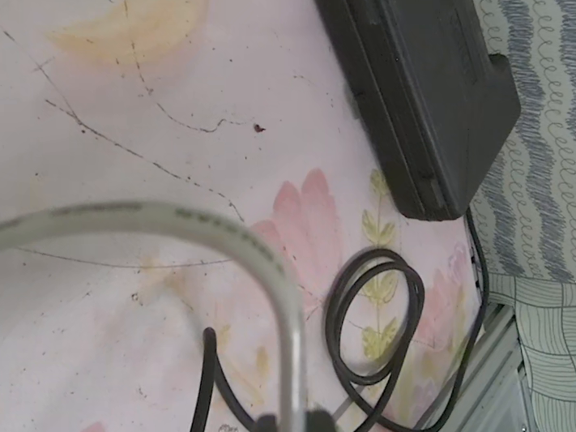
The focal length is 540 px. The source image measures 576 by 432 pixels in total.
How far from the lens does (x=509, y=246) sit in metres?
0.683

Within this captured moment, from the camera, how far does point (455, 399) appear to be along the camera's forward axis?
0.580 metres

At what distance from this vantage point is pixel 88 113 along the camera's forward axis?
0.303 m

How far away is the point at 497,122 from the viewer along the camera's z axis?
0.533 meters

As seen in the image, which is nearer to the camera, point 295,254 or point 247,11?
point 247,11

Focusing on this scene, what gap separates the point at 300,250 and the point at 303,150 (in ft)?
0.238

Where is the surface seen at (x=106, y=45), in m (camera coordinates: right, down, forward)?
(-0.105, -0.093, 0.308)

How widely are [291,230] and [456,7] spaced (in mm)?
242

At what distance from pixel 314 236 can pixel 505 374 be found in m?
0.381

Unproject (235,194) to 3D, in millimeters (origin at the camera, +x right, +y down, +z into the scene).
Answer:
(-37, -16, 381)

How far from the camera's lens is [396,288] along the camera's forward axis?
20.61 inches

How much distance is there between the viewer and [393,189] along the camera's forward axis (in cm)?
50.4

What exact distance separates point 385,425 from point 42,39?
0.407 m

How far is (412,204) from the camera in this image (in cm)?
49.7

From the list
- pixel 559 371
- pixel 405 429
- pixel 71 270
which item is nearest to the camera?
pixel 71 270

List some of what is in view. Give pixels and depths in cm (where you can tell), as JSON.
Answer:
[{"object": "black case", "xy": [434, 57], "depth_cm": 44.6}, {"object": "grey cord", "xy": [114, 220]}]

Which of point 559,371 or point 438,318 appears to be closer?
point 438,318

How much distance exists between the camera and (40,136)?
0.937 feet
